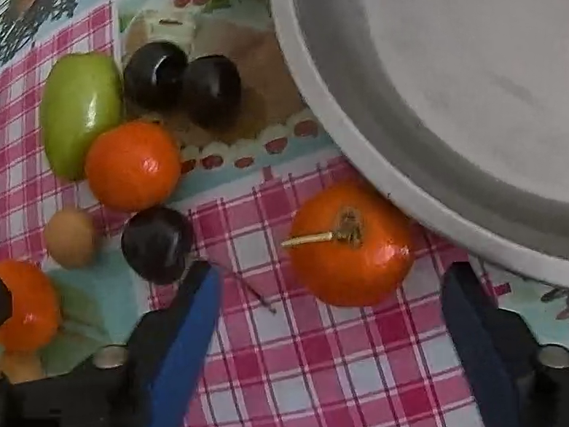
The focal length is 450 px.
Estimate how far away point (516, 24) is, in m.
0.157
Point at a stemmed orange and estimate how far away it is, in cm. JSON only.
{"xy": [350, 245], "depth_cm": 11.7}
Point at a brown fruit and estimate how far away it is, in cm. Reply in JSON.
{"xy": [71, 233], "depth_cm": 15.3}
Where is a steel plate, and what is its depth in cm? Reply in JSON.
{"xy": [548, 18], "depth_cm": 15.5}
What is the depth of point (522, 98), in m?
0.148
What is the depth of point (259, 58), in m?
0.177
